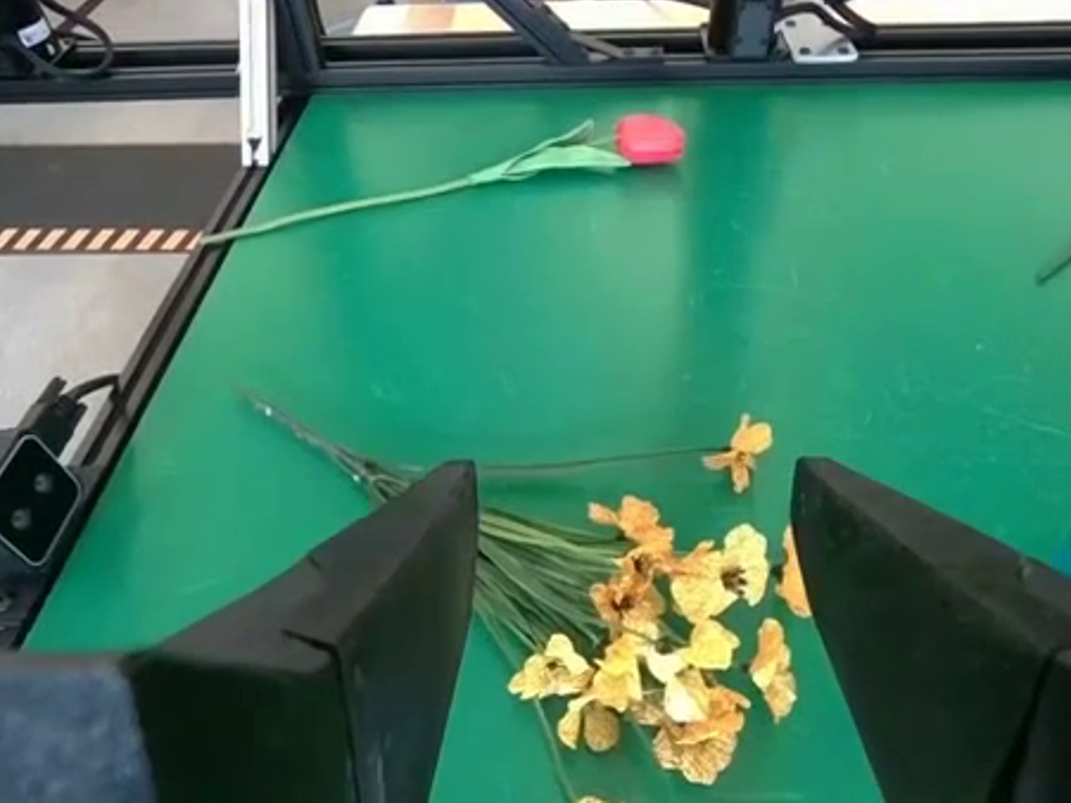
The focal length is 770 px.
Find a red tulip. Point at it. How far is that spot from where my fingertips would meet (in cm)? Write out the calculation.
Where the fingertips would meet: pixel (628, 499), depth ≈ 10.9 cm
Red tulip: pixel (647, 138), depth ≈ 53.3 cm
Ahead = object depth − fingertip depth = 53.3 − 10.9 = 42.4 cm
Right of the fingertips ≈ 5.4 cm
Down from the fingertips ≈ -17.8 cm
Straight-line distance = √(ahead² + right² + down²) = √(42.4² + 5.4² + (-17.8)²) = 46.3 cm
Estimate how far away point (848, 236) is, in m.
0.48
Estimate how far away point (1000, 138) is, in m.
0.55
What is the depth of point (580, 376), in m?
0.41
